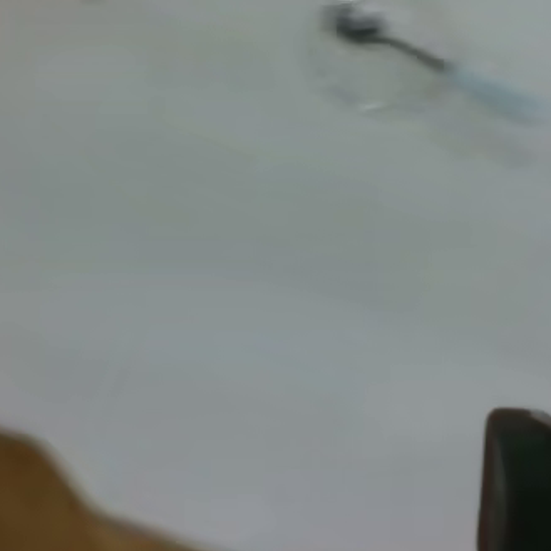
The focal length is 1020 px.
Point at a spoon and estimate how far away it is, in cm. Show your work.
Pixel: (359, 24)
Opposite edges: (330, 4), (526, 123)
Size in the image = √((526 − 330)² + (123 − 4)²) = 229 px
Physical size ≈ 13.0 cm
Distance = focal length × physical size ÷ size in the image = 1020 × 13.0 ÷ 229 = 57.9 cm
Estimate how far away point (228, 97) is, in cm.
55.5
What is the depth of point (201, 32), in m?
0.57
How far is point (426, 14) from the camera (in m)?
0.58
